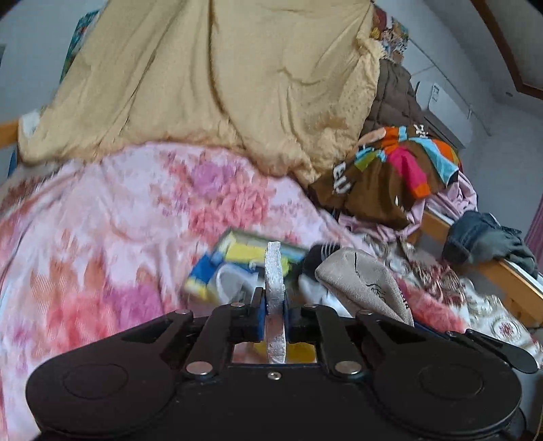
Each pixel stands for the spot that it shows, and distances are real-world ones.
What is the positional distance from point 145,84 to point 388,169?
817 mm

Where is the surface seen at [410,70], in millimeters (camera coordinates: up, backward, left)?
(1169, -1337, -966)

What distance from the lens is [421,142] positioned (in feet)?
2.301

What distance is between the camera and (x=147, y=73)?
25.51 inches

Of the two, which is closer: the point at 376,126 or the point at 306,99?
the point at 376,126

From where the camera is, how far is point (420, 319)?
446 millimetres

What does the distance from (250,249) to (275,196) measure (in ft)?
0.840

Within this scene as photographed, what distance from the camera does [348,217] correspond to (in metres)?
0.724

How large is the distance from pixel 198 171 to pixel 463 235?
0.719 metres

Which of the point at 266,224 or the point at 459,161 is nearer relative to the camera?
the point at 266,224

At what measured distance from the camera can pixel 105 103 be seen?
0.622 metres

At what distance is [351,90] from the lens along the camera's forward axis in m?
0.789

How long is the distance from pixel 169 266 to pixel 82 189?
0.718 ft

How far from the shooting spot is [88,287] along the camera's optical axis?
23.8 centimetres

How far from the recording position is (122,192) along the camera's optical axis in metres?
0.496

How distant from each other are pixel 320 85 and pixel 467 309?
94.1cm

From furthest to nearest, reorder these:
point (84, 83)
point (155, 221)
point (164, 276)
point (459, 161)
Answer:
point (459, 161) → point (84, 83) → point (155, 221) → point (164, 276)

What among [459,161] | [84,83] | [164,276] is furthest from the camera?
[459,161]

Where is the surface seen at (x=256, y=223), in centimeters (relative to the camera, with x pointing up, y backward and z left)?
(2.8, -66.0, 4.7)

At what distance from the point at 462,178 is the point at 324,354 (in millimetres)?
1014

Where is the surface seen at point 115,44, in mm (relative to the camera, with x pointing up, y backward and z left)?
(742, -631, 624)

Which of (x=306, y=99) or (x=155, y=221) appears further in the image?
(x=306, y=99)

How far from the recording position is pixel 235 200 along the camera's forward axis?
67.2cm
